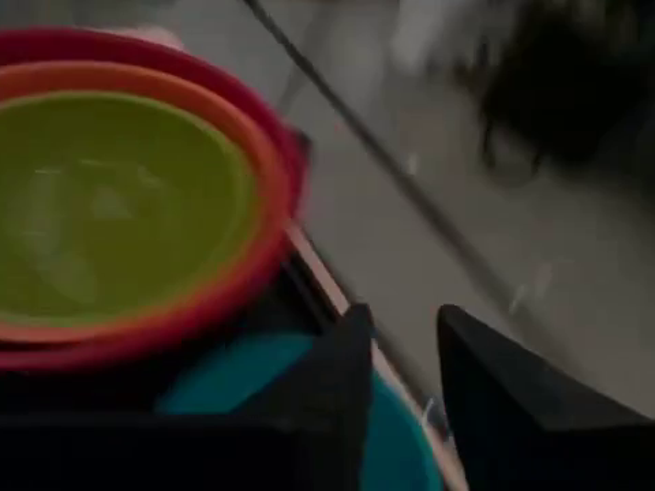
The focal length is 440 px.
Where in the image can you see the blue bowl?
(247,382)

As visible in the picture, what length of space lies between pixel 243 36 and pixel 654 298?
6.469 ft

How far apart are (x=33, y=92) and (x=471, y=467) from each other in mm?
343

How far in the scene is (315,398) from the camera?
6.2cm

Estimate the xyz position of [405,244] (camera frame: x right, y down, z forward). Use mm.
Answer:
(255, -2, 1427)

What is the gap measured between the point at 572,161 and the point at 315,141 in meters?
1.074

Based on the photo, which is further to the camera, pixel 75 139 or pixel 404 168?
pixel 404 168

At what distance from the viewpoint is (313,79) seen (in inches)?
75.11

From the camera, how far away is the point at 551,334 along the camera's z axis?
4.341 ft

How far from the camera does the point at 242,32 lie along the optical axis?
2.006m

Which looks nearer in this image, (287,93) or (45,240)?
(45,240)

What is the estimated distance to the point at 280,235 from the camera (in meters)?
0.256

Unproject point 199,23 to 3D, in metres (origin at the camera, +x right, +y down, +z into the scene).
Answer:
(-0.552, -0.965, 1.971)

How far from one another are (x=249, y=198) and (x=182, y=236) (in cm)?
4.8

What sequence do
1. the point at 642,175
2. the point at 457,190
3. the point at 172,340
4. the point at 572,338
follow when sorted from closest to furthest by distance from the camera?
1. the point at 172,340
2. the point at 572,338
3. the point at 457,190
4. the point at 642,175

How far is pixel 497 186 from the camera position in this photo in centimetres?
171.8

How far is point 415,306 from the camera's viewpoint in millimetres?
1290

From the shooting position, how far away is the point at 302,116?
1729 millimetres
